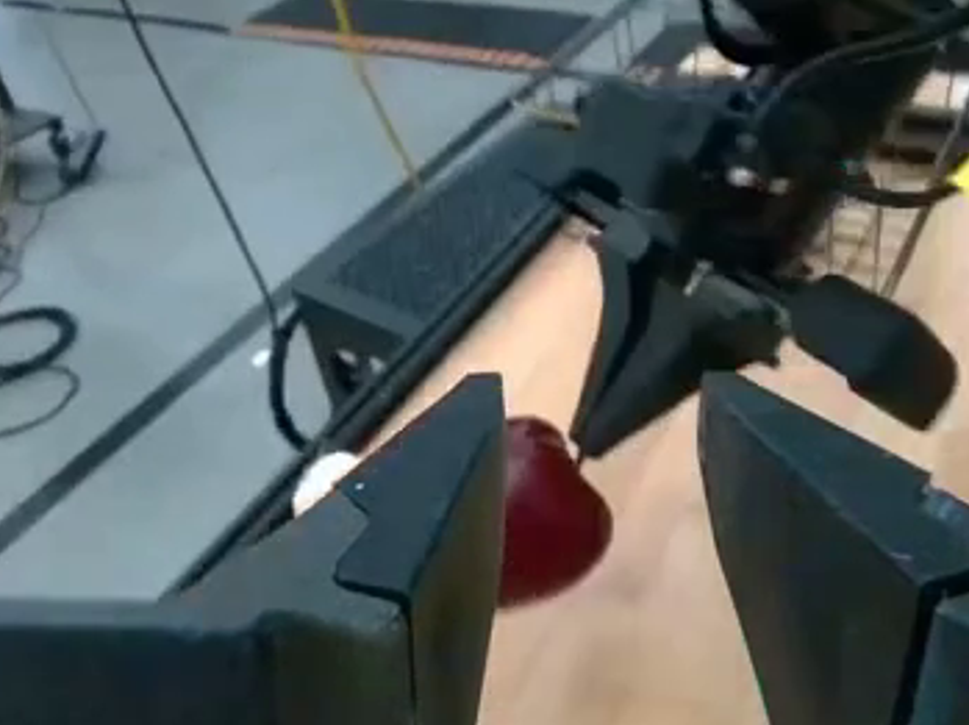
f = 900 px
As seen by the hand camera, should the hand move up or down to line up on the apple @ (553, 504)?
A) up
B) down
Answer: B
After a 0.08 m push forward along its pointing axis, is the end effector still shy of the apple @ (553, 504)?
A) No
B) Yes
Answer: B
